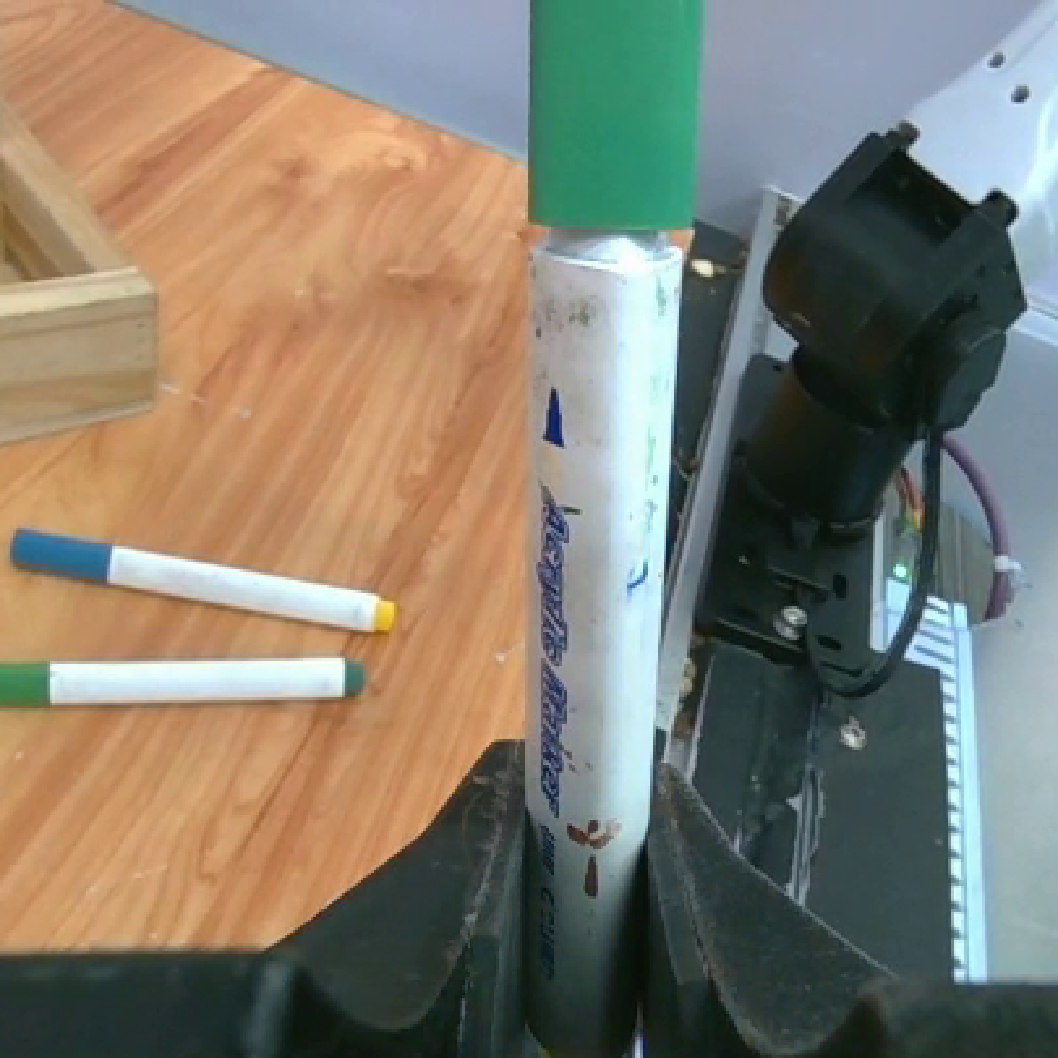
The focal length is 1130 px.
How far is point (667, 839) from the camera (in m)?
0.108
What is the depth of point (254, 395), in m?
0.446
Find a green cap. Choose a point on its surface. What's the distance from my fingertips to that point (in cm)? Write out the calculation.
Where the fingertips would meet: pixel (589, 779), depth: about 14.9 cm
Green cap: pixel (609, 202), depth: about 8.4 cm
Forward = object depth - fingertip depth = 8.4 - 14.9 = -6.5 cm
Right of the fingertips: about 0.2 cm
Down from the fingertips: about -5.1 cm
Straight-line distance = sqrt(forward^2 + right^2 + down^2) = sqrt((-6.5)^2 + 0.2^2 + (-5.1)^2) = 8.3 cm
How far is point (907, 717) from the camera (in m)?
0.432
